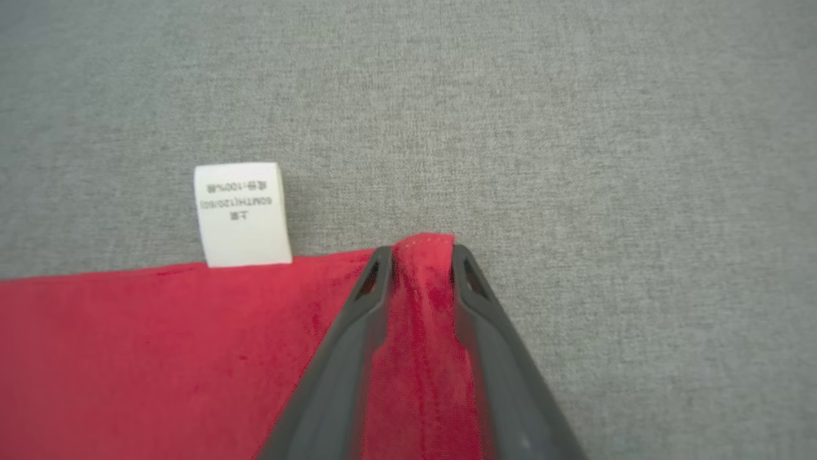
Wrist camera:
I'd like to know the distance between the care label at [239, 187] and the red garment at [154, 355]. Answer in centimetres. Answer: 6cm.
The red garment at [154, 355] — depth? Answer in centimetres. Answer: 10cm.
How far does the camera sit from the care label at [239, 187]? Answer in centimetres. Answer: 9cm.
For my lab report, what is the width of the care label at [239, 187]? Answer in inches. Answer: 1in.
